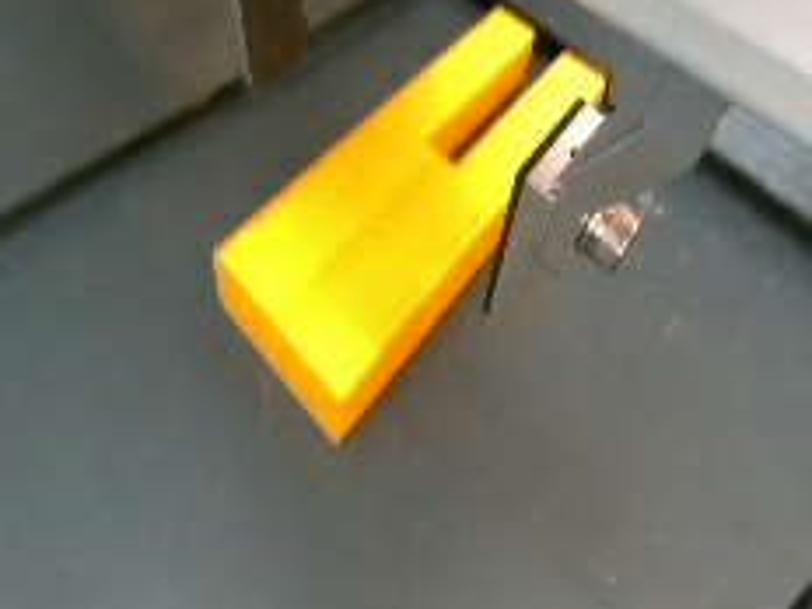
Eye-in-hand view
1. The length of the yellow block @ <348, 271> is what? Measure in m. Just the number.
0.150
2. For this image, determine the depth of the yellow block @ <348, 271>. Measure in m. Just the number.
0.158
